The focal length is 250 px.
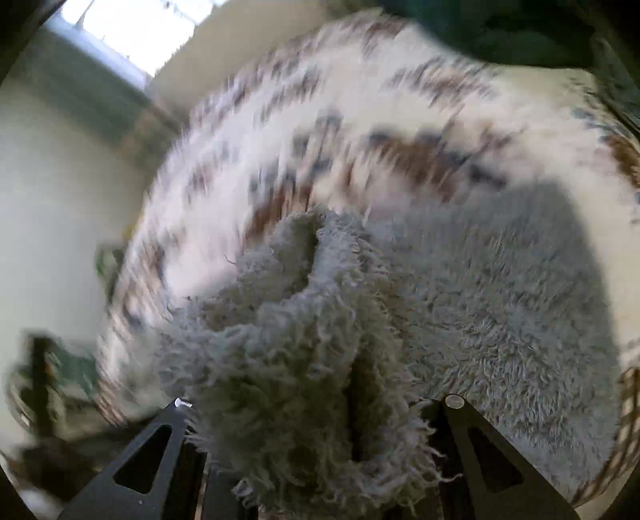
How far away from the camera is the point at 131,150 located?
1504 mm

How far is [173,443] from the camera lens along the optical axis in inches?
1.85

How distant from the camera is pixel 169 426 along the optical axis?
0.054 m

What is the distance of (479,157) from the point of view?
0.263m

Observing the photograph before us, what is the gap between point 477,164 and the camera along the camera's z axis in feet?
0.858

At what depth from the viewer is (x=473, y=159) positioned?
266mm

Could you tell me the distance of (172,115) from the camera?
1.471m
